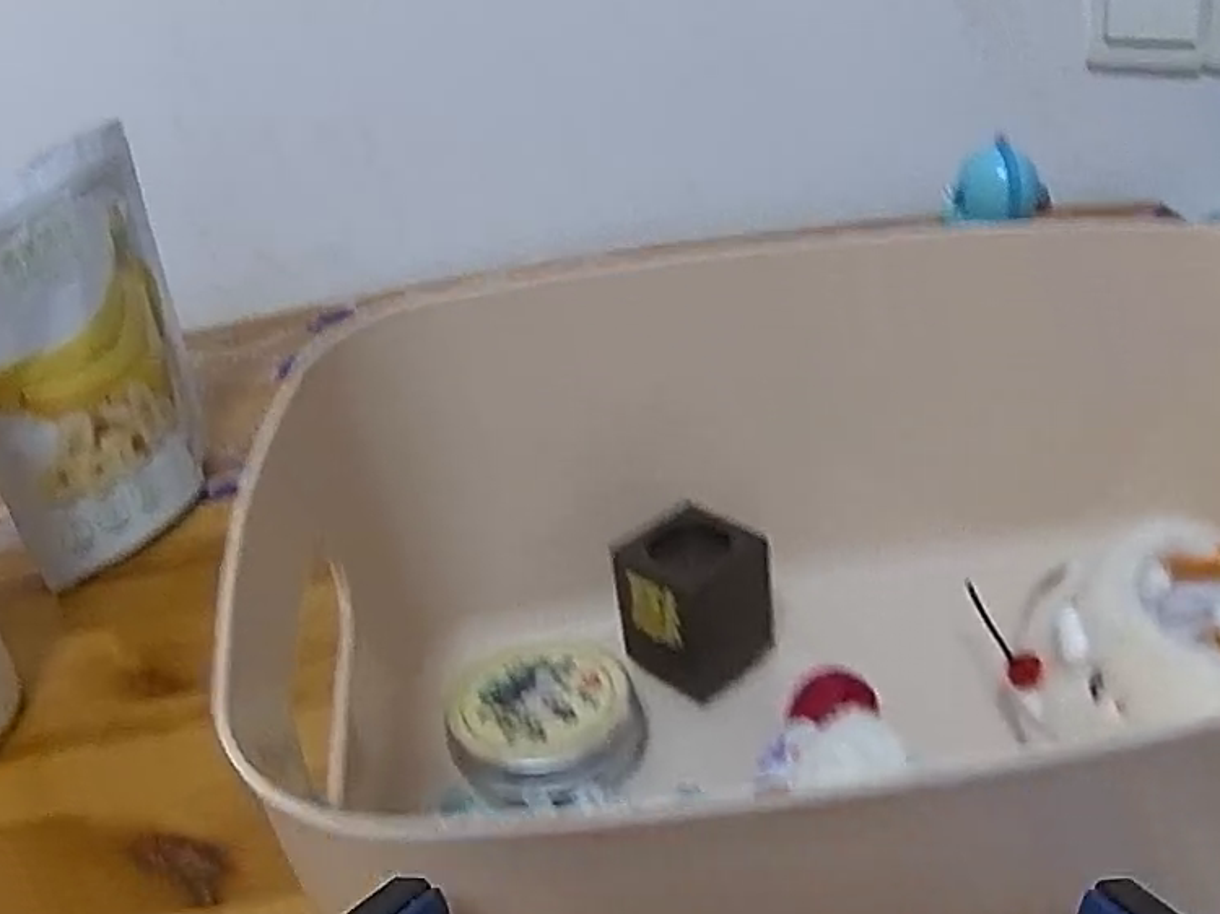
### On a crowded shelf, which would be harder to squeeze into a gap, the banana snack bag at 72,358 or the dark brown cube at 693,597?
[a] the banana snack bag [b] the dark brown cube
[a]

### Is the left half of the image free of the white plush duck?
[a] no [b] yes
[b]

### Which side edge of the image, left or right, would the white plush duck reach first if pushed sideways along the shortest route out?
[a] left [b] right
[b]

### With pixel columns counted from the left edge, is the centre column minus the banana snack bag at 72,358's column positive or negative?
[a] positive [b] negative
[a]

